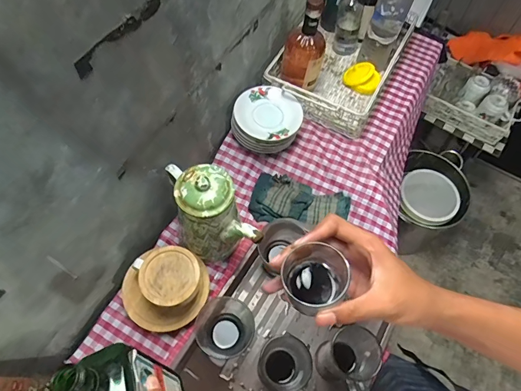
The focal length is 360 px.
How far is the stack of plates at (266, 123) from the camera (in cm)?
82.0
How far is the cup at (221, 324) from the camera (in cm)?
63.0
